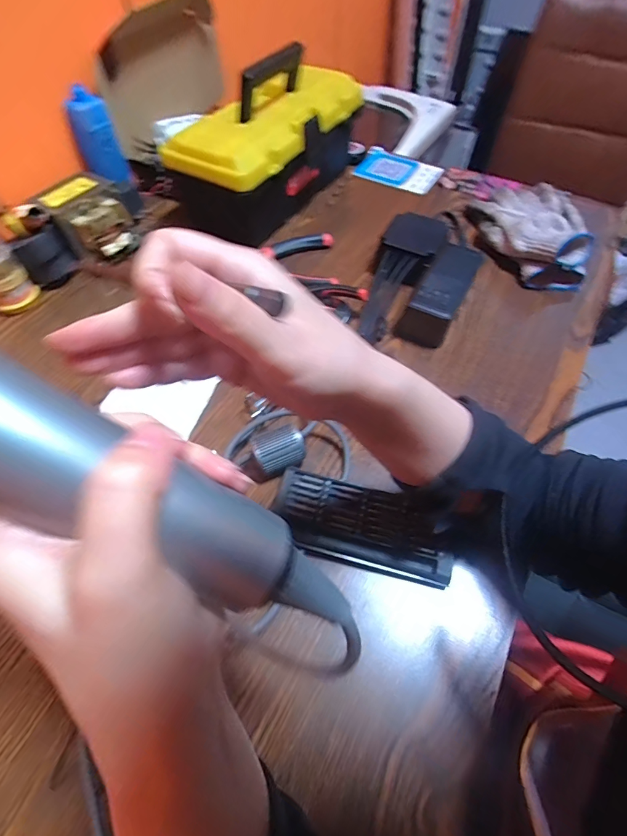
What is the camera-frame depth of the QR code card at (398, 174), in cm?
66.4
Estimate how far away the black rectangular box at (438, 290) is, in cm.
47.5
